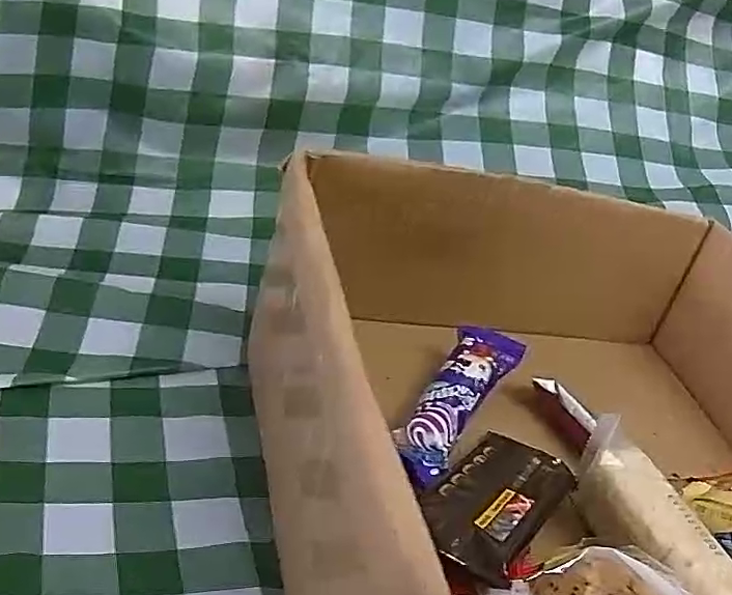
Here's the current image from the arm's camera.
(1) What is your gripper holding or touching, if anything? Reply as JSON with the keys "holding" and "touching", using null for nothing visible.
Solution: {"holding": null, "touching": null}
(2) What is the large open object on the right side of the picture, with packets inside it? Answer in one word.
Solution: Box
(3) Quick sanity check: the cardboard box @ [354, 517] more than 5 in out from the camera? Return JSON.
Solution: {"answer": true}
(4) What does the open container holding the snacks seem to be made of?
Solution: It seems to be made of brown cardboard.
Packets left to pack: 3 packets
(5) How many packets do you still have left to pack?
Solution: 3 packets
